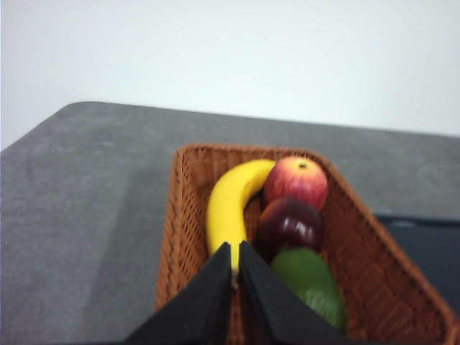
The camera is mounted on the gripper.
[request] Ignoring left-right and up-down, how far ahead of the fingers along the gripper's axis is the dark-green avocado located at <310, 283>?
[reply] 0.076 metres
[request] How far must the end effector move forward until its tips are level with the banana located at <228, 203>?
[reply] 0.186 metres
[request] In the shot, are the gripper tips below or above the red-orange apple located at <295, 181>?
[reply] below
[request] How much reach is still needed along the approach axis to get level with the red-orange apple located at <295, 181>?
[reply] 0.209 metres
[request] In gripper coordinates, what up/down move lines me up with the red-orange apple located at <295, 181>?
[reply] 0.056 metres down
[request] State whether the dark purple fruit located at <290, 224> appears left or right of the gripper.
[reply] right
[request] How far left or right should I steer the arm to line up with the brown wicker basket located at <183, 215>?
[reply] 0.046 metres to the left
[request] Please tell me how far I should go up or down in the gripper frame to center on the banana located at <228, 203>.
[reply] 0.070 metres down
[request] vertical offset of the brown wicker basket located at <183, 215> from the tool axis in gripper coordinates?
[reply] 0.063 metres down
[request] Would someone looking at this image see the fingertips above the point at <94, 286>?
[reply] yes
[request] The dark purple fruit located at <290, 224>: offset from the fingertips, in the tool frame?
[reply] 0.047 metres to the right, 0.073 metres down, 0.150 metres forward
